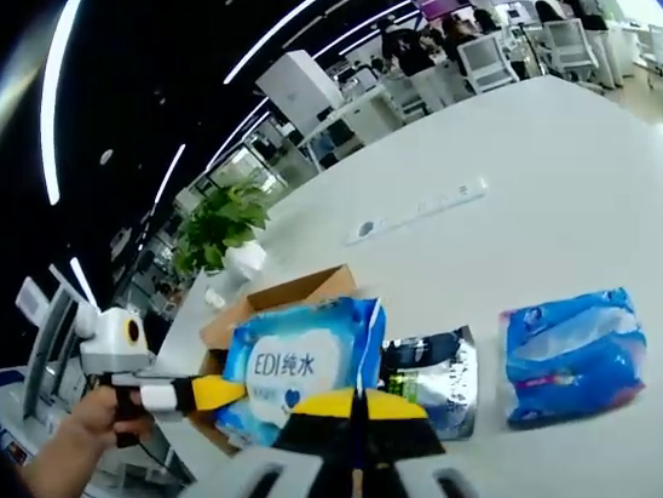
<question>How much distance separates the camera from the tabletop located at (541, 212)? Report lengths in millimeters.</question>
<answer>252</answer>
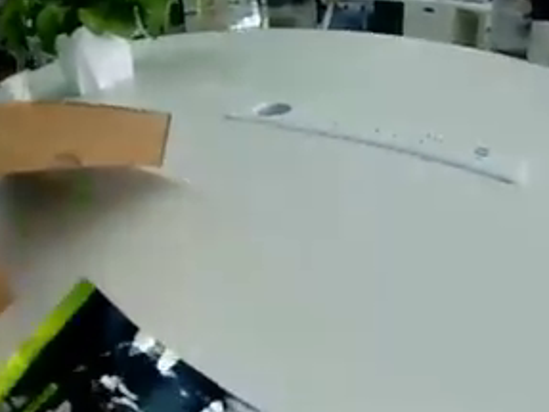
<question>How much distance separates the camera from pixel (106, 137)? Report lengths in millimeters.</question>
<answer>246</answer>
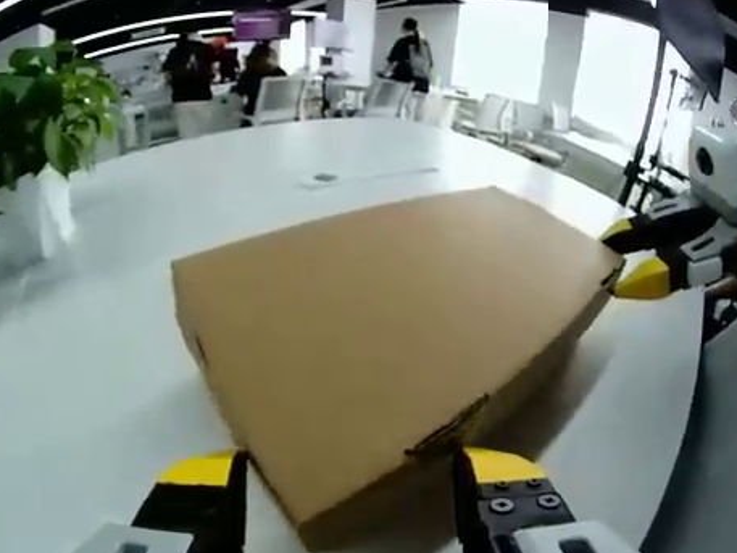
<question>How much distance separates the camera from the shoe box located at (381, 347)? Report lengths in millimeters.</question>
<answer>125</answer>
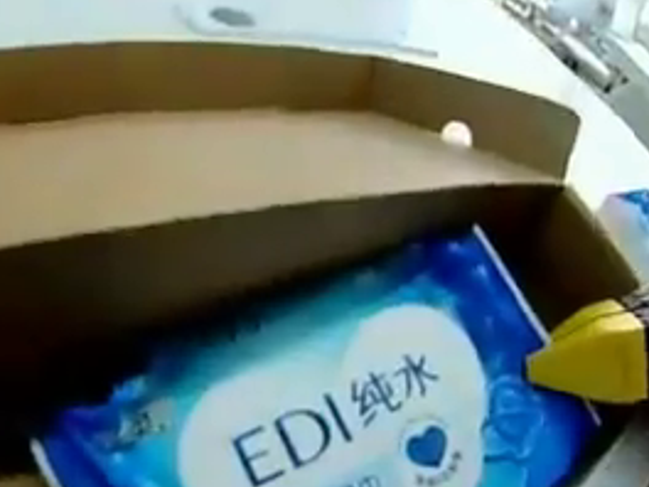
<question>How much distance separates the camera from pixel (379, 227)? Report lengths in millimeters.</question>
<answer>179</answer>
